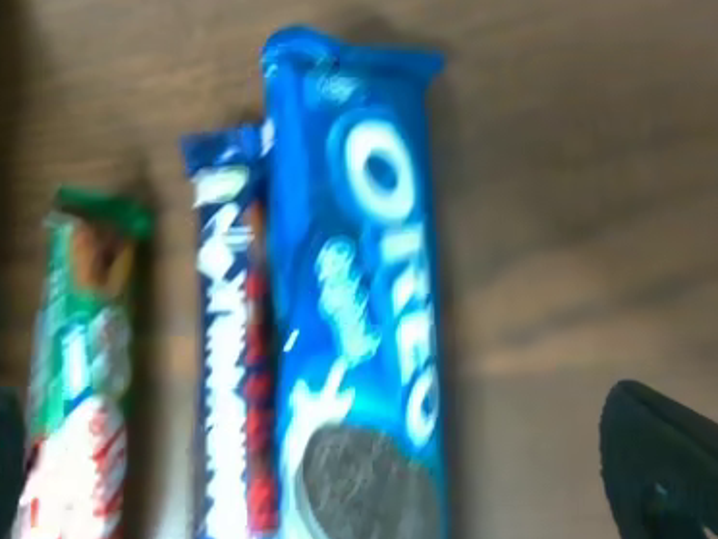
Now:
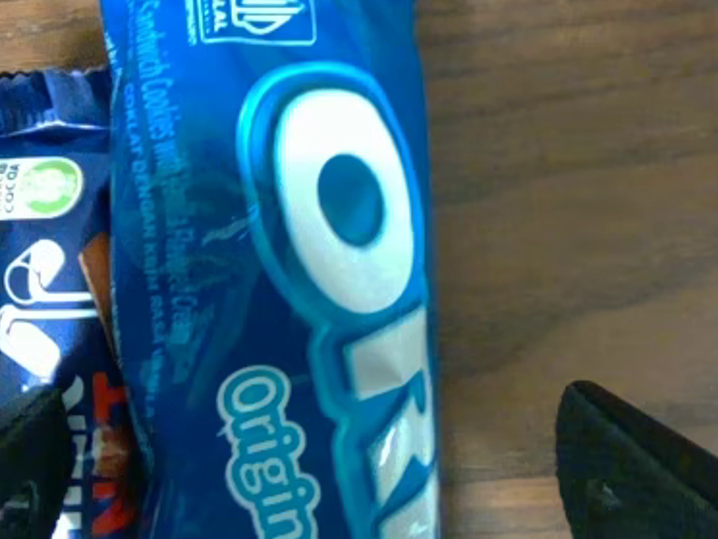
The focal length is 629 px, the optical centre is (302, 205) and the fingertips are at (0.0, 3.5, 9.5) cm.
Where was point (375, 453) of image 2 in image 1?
[395, 285]
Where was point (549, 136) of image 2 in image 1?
[500, 156]
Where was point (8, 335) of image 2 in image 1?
[206, 256]
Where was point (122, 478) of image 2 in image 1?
[262, 325]
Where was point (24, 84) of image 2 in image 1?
[222, 137]
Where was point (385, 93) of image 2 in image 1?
[398, 122]
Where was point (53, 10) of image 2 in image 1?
[232, 105]
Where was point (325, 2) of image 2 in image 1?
[369, 86]
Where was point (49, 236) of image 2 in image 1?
[229, 204]
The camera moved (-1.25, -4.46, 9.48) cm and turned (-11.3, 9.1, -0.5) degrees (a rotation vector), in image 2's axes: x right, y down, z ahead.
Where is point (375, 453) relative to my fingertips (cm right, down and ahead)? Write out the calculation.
Same point in image 1: (395, 285)
Lens distortion: small
Without the rotation = (395, 285) rotated by (11.3, -9.1, 0.5) degrees = (294, 160)
Disparity in y = 160 - 453 = -293 px
Pixels from centre = 160 - 205 = -45 px
Depth = (focal length * move down - pixels from centre * move ahead) / disparity = (629 * (-4.46) - (-45) * 9.48) / (-293) = (-2805.34 - (-426.6)) / (-293) = -2378.74 / (-293) = 8.1 cm
Right of the camera = (x - centre x) * depth / focal length = (375 - 302) * 8.1 / 629 = 0.9 cm
Down from the camera = (y - centre y) * depth / focal length = (453 - 205) * 8.1 / 629 = 3.2 cm
From the fingertips = (right, down, depth) - fingertips = (0.9, 3.2, 8.1) - (0.0, 3.5, 9.5) = (0.9, -0.3, -1.4) cm
If I closed now, would that point be between the fingertips? yes
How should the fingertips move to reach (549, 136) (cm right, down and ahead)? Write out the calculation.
Same point in image 1: (500, 156)
Lens distortion: small
Without the rotation = (500, 156) rotated by (11.3, -9.1, 0.5) degrees = (400, 33)
Disparity in x = 400 - 549 = -149 px
Pixels from centre = 400 - 302 = 98 px
Depth = (focal length * move right - pixels from centre * move ahead) / disparity = (629 * (-1.25) - 98 * 9.48) / (-149) = (-786.25 - 929.04) / (-149) = -1715.29 / (-149) = 11.5 cm
Right of the camera = (x - centre x) * depth / focal length = (549 - 302) * 11.5 / 629 = 4.5 cm
Down from the camera = (y - centre y) * depth / focal length = (136 - 205) * 11.5 / 629 = -1.3 cm
From the fingertips = (right, down, depth) - fingertips = (4.5, -1.3, 11.5) - (0.0, 3.5, 9.5) = (4.5, -4.8, 2.0) cm
If I closed now, would that point be between the fingertips? no
